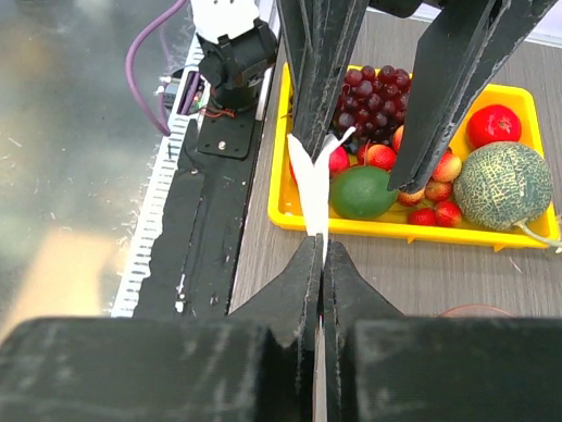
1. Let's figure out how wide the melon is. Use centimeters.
11.5 centimeters
